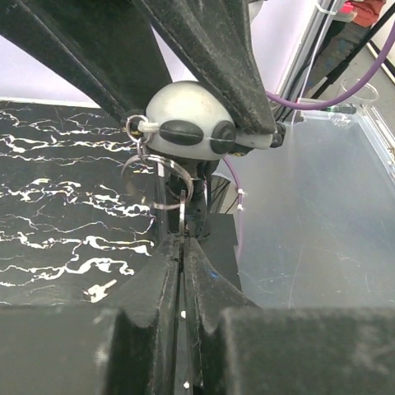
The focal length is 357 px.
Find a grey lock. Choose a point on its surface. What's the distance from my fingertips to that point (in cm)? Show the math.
Where the fingertips would meet: at (180, 243), depth ≈ 14.9 cm
Grey lock: at (189, 133), depth ≈ 9.1 cm
Forward = object depth - fingertip depth = 9.1 - 14.9 = -5.8 cm
Right of the fingertips ≈ 0.3 cm
Down from the fingertips ≈ -3.5 cm
Straight-line distance = √(forward² + right² + down²) = √((-5.8)² + 0.3² + (-3.5)²) = 6.8 cm
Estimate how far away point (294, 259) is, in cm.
58.5
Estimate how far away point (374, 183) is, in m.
0.748
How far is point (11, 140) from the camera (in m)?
0.652
